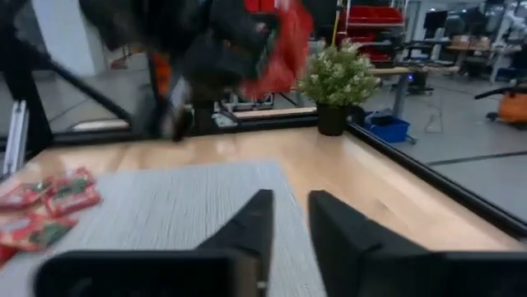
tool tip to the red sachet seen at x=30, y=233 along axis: 177 millimetres
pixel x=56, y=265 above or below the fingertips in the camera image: below
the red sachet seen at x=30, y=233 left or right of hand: left
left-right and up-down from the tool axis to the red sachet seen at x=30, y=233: left by 306 millimetres, down by 160 millimetres
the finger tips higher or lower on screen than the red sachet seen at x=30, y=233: higher
